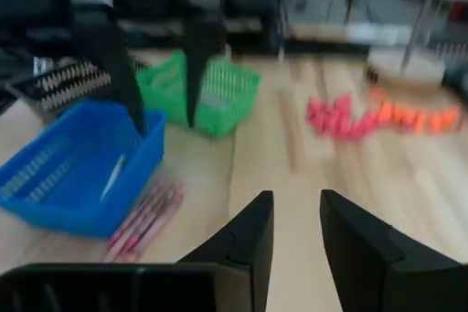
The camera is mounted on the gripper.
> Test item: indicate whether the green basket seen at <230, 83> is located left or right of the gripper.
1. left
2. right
1
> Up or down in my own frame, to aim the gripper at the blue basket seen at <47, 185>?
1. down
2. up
1
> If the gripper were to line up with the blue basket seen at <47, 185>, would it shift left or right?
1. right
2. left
2
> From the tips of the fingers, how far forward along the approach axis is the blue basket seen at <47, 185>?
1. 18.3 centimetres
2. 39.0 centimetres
1
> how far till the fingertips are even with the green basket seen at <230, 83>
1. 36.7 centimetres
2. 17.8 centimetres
1
